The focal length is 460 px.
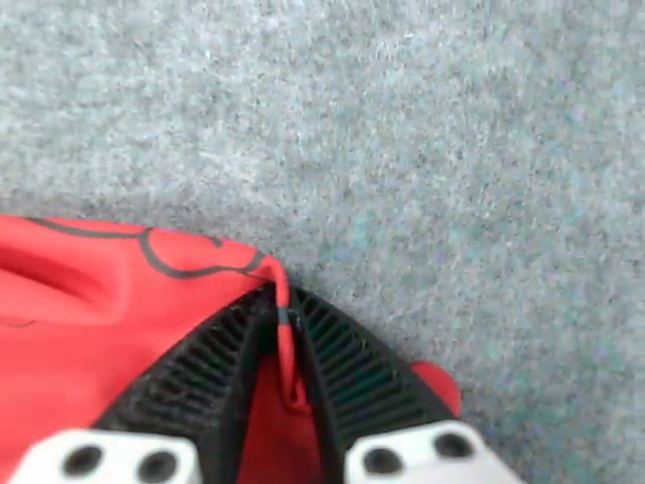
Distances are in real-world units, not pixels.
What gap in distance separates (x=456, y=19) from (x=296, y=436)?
124mm

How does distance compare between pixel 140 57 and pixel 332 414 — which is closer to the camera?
pixel 332 414

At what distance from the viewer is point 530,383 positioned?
0.14 m

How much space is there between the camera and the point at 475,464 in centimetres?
7.3

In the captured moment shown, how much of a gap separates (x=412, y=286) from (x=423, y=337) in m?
0.01

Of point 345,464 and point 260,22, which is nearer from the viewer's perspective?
point 345,464

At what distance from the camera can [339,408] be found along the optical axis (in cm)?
8.8

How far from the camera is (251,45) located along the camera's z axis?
0.13 m

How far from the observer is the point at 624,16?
136 millimetres

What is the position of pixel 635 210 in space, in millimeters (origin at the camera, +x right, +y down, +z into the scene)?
(95, -8, 136)

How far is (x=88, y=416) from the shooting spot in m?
0.12

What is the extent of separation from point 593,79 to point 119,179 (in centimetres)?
14.2

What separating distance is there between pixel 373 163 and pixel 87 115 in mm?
81

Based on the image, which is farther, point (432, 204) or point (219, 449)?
point (432, 204)

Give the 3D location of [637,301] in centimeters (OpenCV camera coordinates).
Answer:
(9.6, 2.0, 13.8)

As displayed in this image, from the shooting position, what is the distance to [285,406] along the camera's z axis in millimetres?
122

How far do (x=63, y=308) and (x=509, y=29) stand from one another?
5.72 inches

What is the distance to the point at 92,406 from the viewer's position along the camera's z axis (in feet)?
0.39

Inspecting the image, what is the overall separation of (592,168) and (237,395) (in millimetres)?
120

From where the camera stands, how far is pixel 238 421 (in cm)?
9.6

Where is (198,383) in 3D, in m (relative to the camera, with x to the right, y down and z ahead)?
(-0.024, 0.030, 0.092)
